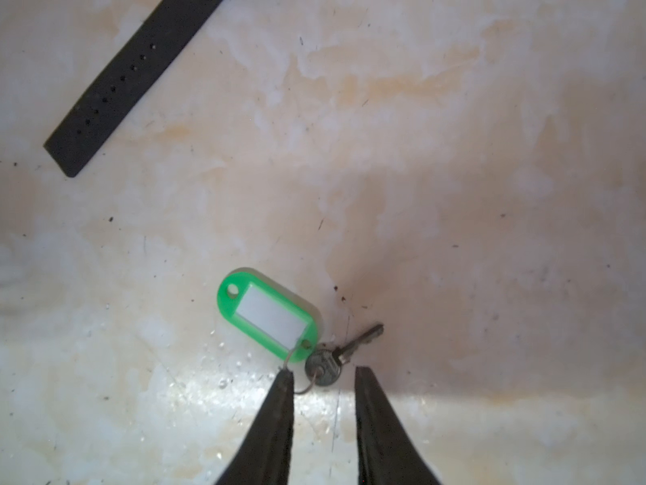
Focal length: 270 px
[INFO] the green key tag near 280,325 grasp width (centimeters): 2.3
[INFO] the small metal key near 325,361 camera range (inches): 4.6
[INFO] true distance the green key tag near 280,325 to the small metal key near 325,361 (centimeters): 2.4
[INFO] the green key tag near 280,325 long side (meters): 0.049
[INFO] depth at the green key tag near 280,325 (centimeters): 12.1
